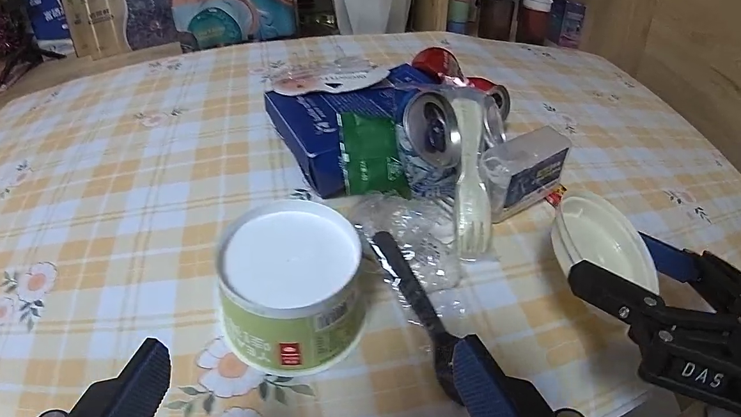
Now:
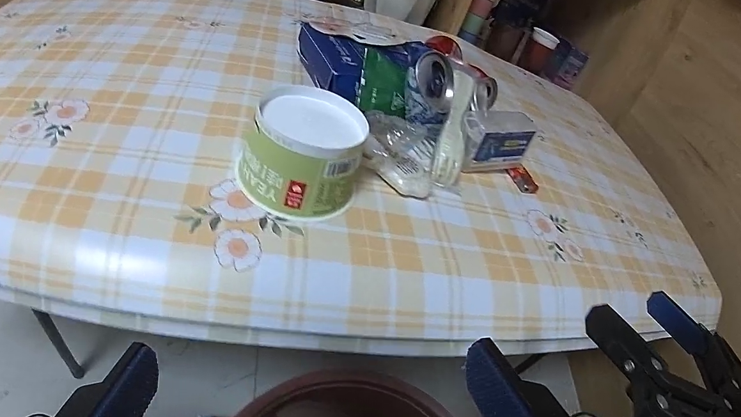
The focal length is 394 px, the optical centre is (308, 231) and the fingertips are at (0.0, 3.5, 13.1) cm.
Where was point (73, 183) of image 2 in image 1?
[56, 378]
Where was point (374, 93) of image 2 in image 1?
[364, 168]
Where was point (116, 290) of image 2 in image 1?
out of view
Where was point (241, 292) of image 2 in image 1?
out of view
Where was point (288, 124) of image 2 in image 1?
[258, 275]
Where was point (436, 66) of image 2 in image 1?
[429, 109]
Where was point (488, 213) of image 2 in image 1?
[536, 272]
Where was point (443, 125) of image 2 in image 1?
[457, 180]
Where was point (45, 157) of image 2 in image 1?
[25, 347]
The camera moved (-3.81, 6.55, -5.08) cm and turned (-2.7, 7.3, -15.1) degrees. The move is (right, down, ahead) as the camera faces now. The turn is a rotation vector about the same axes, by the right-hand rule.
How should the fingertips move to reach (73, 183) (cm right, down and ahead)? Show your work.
Match in image 1: (56, 378)
Lens distortion: too large to triangulate
Estimated depth ≈ 22.1 cm
Right of the camera ≈ -15.2 cm
Down from the camera ≈ -3.1 cm
From the fingertips = (right, down, depth) − fingertips = (-15.2, -3.1, 22.1) − (0.0, 3.5, 13.1) = (-15.2, -6.6, 9.0) cm
Would closing now pinch that exact spot? no
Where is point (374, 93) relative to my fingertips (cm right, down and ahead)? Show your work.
Match in image 1: (364, 168)
Lens distortion: too large to triangulate
Estimated depth ≈ 30.2 cm
Right of the camera ≈ 5.4 cm
Down from the camera ≈ -11.1 cm
From the fingertips = (right, down, depth) − fingertips = (5.4, -11.1, 30.2) − (0.0, 3.5, 13.1) = (5.4, -14.6, 17.1) cm
Would closing now pinch that exact spot? no
